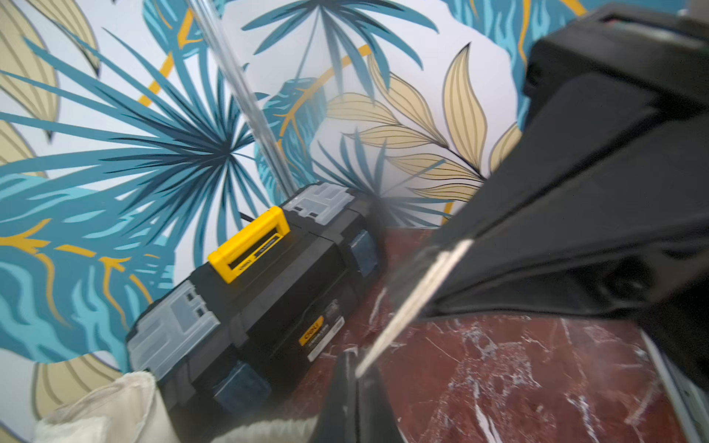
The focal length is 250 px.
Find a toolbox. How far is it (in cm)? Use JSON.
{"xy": [230, 339], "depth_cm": 31.0}
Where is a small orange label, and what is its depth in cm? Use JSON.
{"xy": [316, 326], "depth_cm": 41.2}
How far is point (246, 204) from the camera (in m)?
0.640
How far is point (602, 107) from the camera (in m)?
0.063
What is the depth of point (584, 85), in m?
0.067
